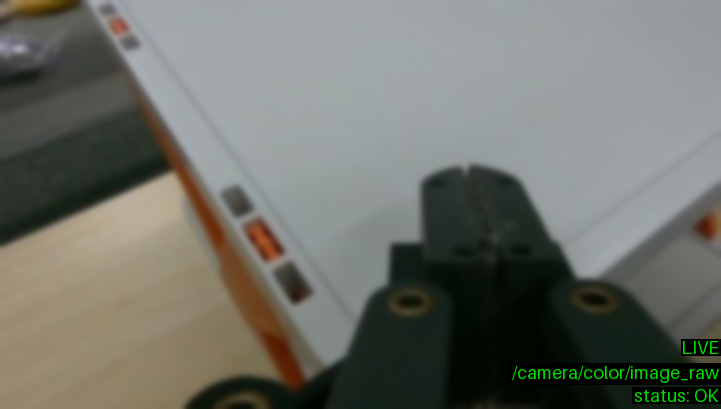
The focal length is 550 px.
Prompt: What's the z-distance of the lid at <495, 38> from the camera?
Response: 6.3 in.

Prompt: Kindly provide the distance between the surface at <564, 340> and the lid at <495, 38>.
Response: 4.7 in.

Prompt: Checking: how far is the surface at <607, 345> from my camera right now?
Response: 2.3 in.

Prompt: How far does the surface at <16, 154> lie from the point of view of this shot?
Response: 56.2 in.

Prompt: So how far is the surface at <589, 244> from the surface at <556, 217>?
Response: 0.3 in.

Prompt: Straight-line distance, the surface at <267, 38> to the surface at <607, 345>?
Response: 5.6 in.

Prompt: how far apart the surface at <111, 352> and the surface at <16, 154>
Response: 52.9 in.

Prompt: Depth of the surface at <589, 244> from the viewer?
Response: 3.6 in.

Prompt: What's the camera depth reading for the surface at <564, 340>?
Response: 2.5 in.

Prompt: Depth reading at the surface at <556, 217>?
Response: 3.8 in.

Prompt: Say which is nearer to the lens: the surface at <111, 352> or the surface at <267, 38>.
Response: The surface at <267, 38>.

